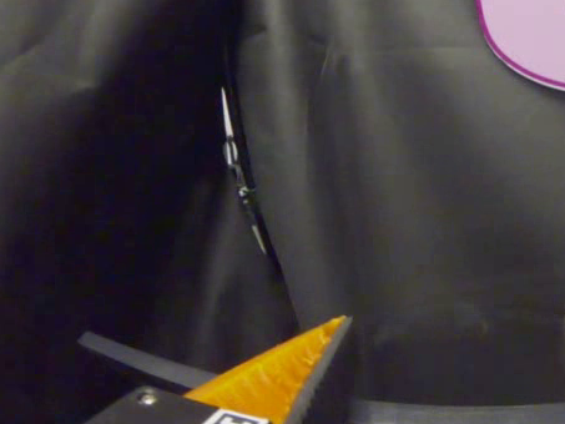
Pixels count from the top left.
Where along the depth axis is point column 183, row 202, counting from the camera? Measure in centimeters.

40.4 cm.

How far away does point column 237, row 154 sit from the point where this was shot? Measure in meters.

0.431 m.

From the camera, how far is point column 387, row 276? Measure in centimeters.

43.5 cm.

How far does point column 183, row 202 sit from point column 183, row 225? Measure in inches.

1.0 in.

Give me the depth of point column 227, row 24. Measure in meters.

0.372 m.

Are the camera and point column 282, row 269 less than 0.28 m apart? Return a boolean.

False

